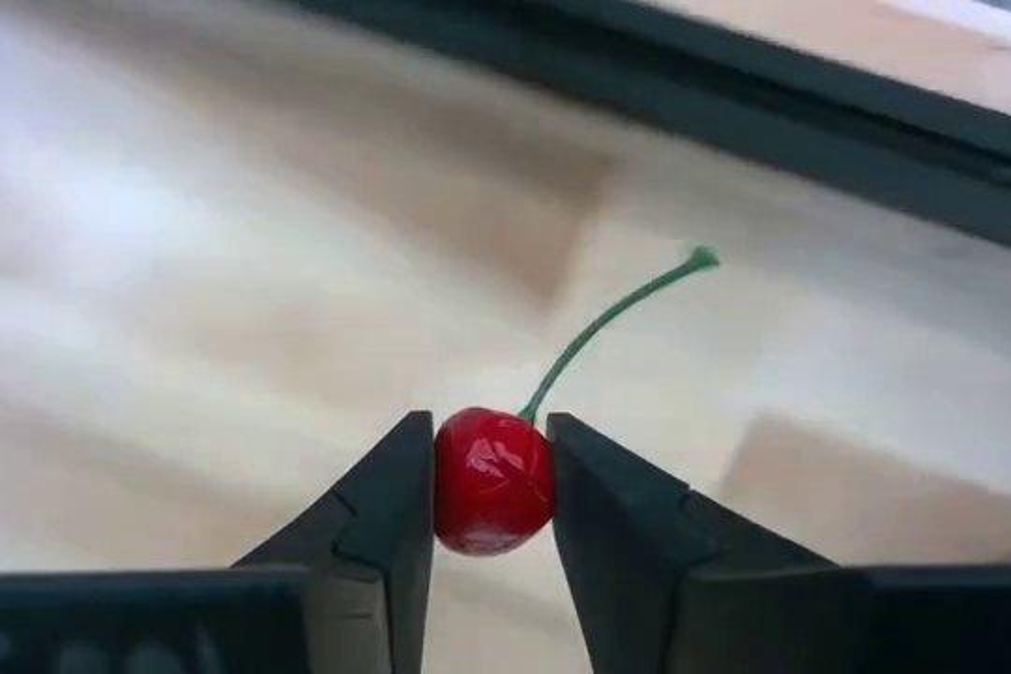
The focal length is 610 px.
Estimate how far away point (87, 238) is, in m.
0.17
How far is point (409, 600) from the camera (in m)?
0.07
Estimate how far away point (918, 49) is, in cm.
11.9
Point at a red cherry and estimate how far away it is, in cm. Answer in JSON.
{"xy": [493, 495], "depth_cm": 9.8}
